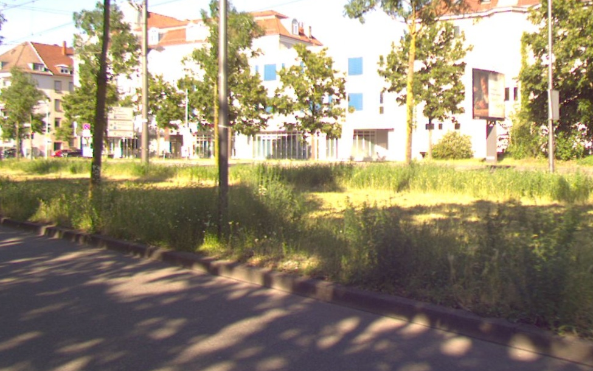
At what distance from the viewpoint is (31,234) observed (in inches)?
447

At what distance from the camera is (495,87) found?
3392cm

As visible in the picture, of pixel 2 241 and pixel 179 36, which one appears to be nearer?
pixel 2 241

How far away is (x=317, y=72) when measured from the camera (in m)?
43.4

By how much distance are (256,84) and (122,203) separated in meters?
41.6

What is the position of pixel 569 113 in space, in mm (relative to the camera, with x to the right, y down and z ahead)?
(15069, -3810, 31538)

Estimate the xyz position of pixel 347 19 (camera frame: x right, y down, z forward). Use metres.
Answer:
(1.72, -5.36, 19.96)

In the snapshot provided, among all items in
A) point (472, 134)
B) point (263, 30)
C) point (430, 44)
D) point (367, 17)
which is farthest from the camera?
point (472, 134)

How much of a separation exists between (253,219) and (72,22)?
28.7 m

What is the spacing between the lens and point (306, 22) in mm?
73875

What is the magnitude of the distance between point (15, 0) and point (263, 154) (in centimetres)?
4584

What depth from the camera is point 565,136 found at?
32.3 meters

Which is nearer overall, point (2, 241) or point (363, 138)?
point (2, 241)

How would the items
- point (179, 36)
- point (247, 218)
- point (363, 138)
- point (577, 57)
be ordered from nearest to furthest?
point (247, 218), point (577, 57), point (363, 138), point (179, 36)

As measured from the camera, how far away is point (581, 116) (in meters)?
31.6

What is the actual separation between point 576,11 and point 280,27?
44.5m

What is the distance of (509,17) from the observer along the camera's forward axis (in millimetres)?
48575

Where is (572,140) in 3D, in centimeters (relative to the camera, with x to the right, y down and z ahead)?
(1482, -229, 3081)

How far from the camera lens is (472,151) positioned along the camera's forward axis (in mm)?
52080

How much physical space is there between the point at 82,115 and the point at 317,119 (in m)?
30.5

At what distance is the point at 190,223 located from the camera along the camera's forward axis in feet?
28.2

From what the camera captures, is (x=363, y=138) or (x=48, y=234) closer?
(x=48, y=234)

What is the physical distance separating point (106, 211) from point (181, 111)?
57984 millimetres
